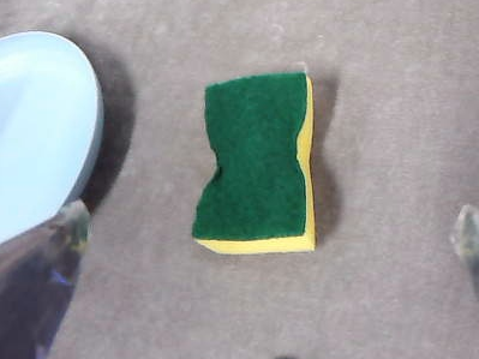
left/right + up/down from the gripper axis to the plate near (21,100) You'd move 20.3 cm left and 7.1 cm down.
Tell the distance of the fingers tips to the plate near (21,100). 36.3 cm, roughly.
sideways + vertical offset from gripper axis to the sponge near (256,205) Move 1.1 cm left and 7.8 cm down.
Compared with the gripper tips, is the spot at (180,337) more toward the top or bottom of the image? The spot at (180,337) is closer to the bottom edge than the gripper tips.
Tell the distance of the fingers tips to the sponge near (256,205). 16.0 cm, roughly.
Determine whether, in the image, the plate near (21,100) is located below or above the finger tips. The plate near (21,100) appears above the finger tips in the image.
